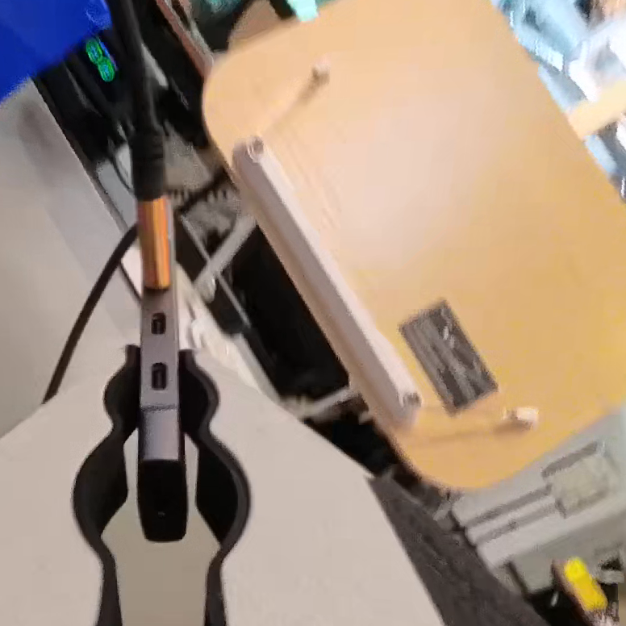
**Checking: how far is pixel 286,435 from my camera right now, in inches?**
about 4.1 in

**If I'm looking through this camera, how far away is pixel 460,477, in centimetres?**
about 44.6 cm

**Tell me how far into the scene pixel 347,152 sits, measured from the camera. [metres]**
about 0.491 m

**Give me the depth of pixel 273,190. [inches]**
about 17.4 in

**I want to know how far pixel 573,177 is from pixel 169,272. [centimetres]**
about 44.8 cm

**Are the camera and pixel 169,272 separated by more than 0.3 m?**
no

